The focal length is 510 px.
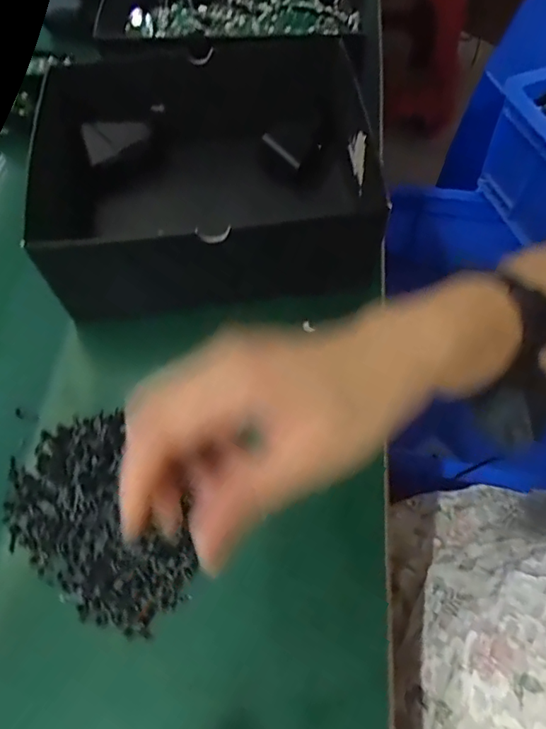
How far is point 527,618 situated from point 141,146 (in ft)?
1.502

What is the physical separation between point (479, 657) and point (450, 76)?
1.632 m

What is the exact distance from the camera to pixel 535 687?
0.281 m

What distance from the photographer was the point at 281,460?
0.641ft

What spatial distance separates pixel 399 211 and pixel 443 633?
0.515 m

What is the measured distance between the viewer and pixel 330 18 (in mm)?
485

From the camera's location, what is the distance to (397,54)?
4.364ft

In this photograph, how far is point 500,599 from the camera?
1.081ft

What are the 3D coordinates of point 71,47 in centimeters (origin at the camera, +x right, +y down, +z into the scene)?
(-21.1, -33.3, 53.7)

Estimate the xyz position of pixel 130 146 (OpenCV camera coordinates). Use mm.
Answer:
(-121, -186, 437)

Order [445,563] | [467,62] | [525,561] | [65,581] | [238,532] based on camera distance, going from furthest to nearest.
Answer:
1. [467,62]
2. [445,563]
3. [525,561]
4. [65,581]
5. [238,532]

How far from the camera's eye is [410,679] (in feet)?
1.176

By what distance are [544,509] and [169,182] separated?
0.418 meters

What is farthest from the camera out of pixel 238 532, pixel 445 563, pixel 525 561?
pixel 445 563

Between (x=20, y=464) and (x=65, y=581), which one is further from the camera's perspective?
(x=20, y=464)

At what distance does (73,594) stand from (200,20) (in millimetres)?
479

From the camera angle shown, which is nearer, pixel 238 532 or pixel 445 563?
pixel 238 532

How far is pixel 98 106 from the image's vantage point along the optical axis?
424 mm

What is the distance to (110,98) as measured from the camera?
42.3 cm

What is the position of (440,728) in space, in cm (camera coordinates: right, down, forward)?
(10.3, 22.4, 31.5)

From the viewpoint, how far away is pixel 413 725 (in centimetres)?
33.5

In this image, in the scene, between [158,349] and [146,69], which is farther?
[146,69]

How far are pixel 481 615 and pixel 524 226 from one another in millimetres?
488
